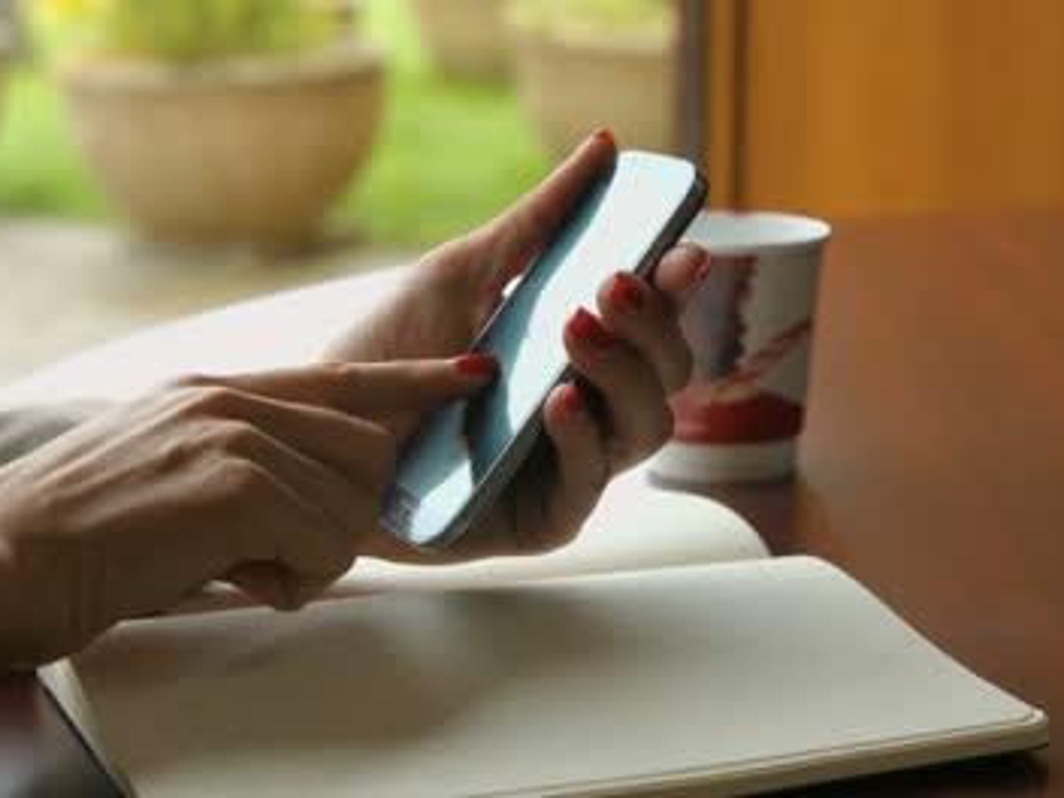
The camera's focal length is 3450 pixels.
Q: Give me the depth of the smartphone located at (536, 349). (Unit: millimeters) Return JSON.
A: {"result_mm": 1140}
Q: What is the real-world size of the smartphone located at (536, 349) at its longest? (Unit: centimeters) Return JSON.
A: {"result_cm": 15.2}
